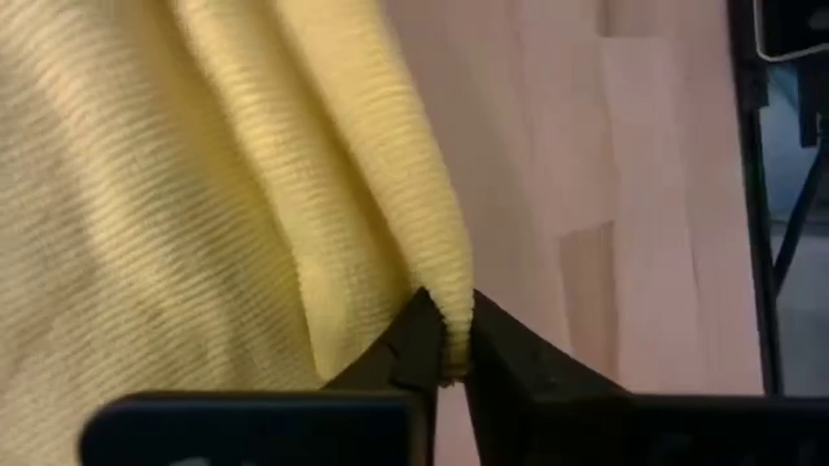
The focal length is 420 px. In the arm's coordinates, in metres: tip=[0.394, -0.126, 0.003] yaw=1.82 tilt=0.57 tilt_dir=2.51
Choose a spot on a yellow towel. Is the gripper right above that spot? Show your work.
Yellow towel: at (231, 218)
Going straight down, the gripper lands at: (423, 300)
Offset right in the picture ≈ -0.054 m
Offset up in the picture ≈ 0.023 m
Picture right, in the arm's axes = (cos(yaw), sin(yaw)) = (cos(1.82), sin(1.82)) = (-0.247, 0.969)
Picture up, in the arm's axes = (-sin(yaw), cos(yaw)) = (-0.969, -0.247)
Move = offset right × picture right + offset up × picture up = -0.054 × (-0.247, 0.969) + 0.023 × (-0.969, -0.247) = (-0.009, -0.058) m
Goal = tip + move = (0.394, -0.126) + (-0.009, -0.058) = (0.385, -0.184) m
Length of the move = √((-0.009)² + (-0.058)²) = 0.059 m
Lined up (within 0.02 m)? 0.059 ≥ 0.02, so no
